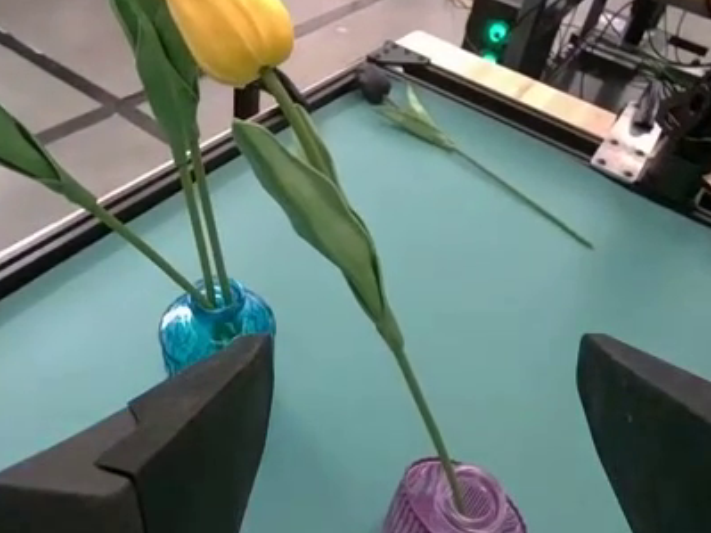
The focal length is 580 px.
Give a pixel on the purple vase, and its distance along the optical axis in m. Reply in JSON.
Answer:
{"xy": [458, 517], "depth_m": 0.274}

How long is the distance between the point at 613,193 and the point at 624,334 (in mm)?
195

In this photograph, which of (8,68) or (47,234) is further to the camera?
(8,68)

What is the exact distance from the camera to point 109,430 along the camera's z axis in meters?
0.068

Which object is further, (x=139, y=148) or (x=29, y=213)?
(x=139, y=148)

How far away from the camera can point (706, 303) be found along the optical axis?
504 millimetres

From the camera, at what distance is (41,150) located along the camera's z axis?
0.205 m

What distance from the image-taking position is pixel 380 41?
2825 millimetres

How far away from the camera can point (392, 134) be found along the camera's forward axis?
0.631 m

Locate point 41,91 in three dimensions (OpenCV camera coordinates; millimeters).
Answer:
(-1151, -643, 2156)

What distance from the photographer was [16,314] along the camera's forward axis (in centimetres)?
41.2

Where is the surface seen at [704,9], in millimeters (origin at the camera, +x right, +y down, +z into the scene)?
(828, -608, 1317)

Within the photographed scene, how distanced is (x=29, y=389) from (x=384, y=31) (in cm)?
288.1

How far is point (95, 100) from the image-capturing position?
7.056ft

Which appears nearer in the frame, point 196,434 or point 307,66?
point 196,434

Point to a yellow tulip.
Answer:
(227, 9)

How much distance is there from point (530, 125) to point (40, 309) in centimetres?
53.8

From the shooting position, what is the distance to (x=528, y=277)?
1.647 ft

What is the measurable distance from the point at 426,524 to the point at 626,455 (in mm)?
209
